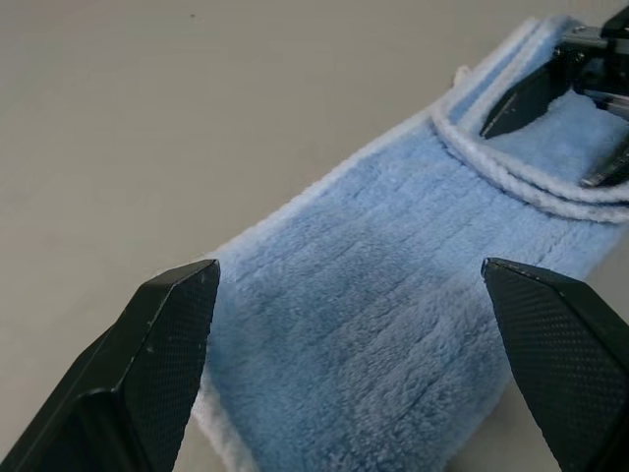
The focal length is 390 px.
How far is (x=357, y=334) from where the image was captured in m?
0.122

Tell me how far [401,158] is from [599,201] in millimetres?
92

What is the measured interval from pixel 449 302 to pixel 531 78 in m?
0.166

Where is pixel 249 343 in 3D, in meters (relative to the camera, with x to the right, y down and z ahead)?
(-0.020, 0.032, 0.117)

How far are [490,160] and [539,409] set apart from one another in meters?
0.138

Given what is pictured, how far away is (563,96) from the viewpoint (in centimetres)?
23.7

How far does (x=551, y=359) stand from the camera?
7.3cm

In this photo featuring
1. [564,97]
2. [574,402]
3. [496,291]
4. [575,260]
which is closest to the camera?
[574,402]

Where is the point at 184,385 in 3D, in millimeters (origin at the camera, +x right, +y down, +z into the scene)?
(-25, 29, 75)

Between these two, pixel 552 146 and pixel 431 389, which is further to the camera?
pixel 552 146

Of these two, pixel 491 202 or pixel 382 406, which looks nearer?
pixel 382 406

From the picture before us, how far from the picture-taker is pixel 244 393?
4.17 inches

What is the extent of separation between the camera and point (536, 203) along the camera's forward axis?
0.177 metres

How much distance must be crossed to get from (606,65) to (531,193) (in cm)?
11.0

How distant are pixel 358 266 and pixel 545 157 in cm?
13.8

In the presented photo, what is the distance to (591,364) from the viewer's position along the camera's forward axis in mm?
63

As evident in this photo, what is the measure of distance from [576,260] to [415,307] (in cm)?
8.3

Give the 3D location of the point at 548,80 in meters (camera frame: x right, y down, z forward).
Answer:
(0.138, -0.093, 0.225)

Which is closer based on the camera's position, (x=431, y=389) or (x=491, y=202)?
(x=431, y=389)

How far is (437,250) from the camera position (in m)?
0.152

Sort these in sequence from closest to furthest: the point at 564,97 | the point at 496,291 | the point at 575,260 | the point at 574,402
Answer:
the point at 574,402
the point at 496,291
the point at 575,260
the point at 564,97

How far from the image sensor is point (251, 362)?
0.112 metres

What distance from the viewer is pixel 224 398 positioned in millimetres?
105
